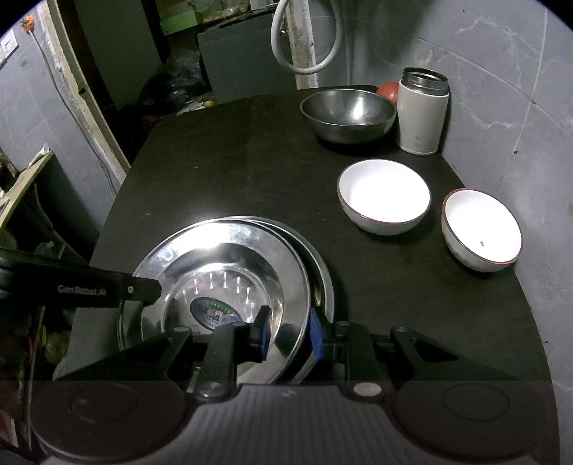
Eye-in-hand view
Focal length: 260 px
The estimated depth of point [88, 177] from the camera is 0.797 m.
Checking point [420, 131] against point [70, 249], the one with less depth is point [420, 131].
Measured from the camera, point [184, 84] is 1.310 m away.
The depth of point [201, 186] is 0.323 m.
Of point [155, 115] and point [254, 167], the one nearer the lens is point [254, 167].
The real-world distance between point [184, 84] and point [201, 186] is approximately 1.445 m.
